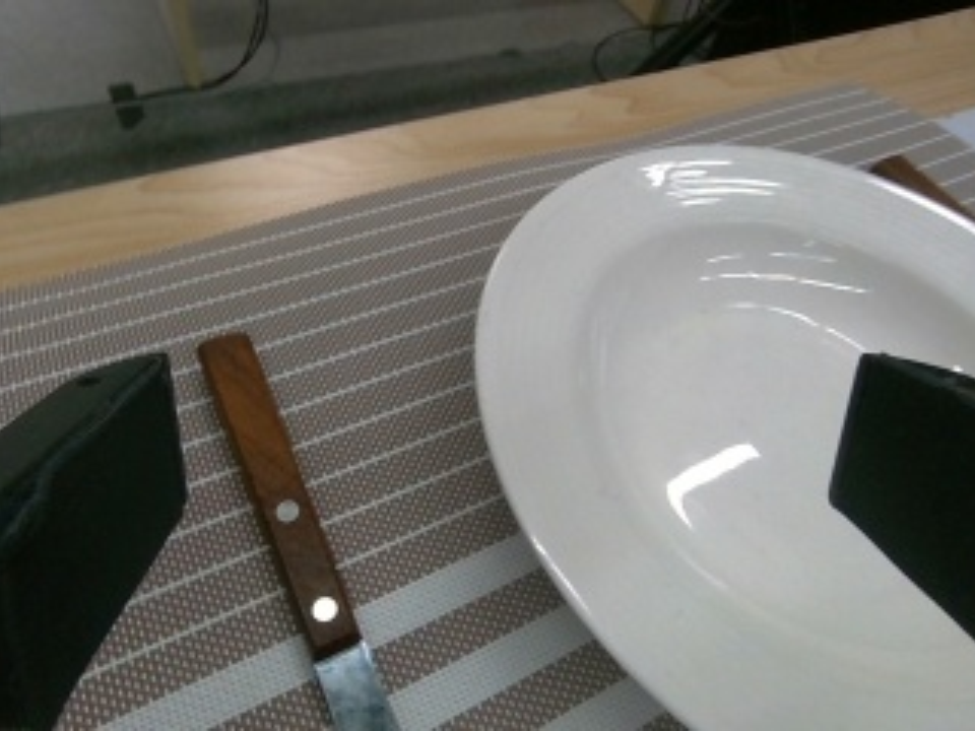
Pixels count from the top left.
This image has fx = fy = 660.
Quick check: the knife handle wider than 30 millimetres? Reply YES or NO. -> NO
Where along the depth axis is the knife handle, counting from the camera? -> 177 millimetres
If I'm looking through this camera, how far away is the plate? -> 213 millimetres
